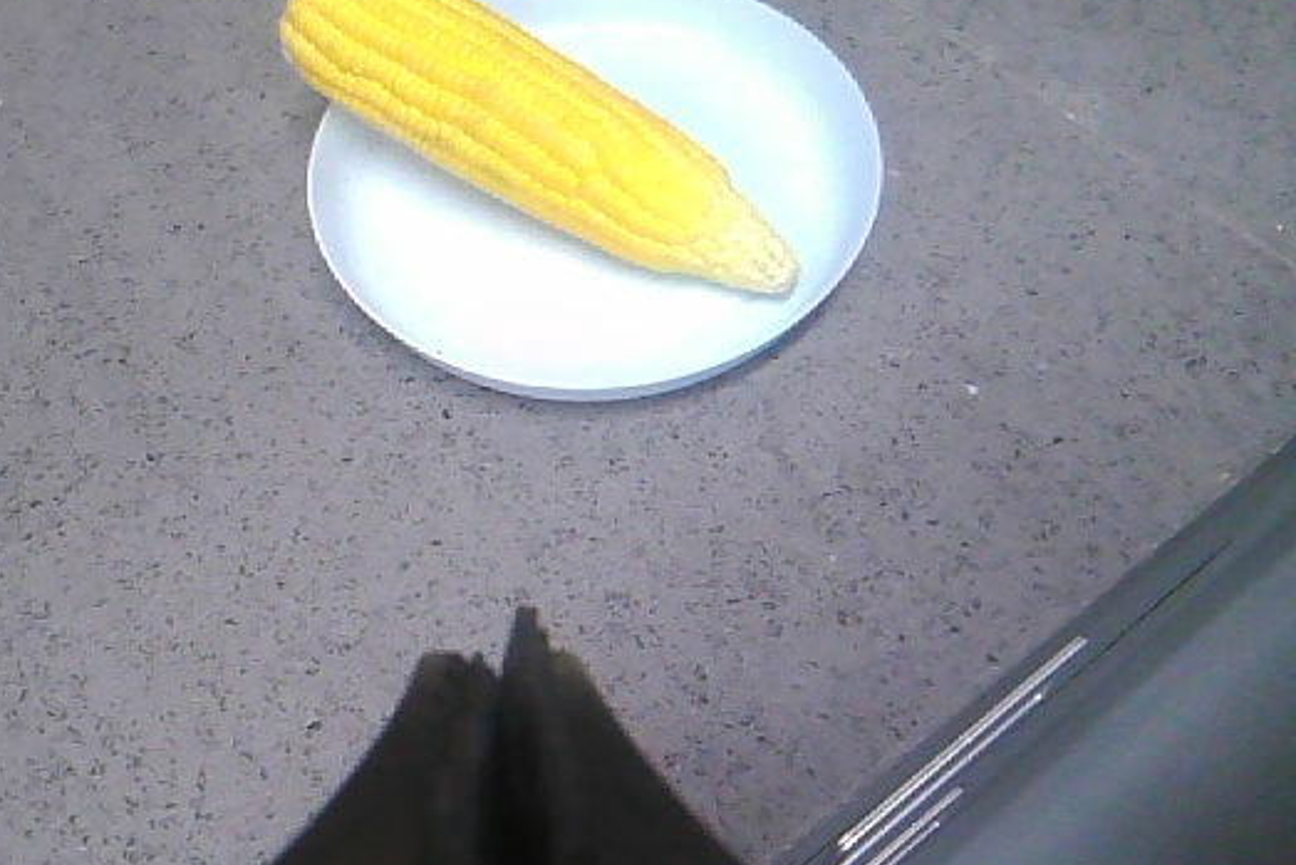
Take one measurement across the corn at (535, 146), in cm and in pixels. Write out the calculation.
Physical size ~ 4.6 cm
Edge pixels: (505, 198), (584, 66)
Size in the image = sqrt((584 - 505)**2 + (198 - 66)**2) = 154 px
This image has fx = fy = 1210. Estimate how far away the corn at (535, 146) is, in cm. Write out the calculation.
Distance = focal length * physical size / size in the image = 1210 * 4.6 / 154 = 36.1 cm
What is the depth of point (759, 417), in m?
0.36
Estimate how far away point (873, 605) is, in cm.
32.6
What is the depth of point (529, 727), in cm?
10.3
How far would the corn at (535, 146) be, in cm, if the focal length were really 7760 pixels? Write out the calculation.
Distance = focal length * physical size / size in the image = 7760 * 4.6 / 154 = 231.8 cm
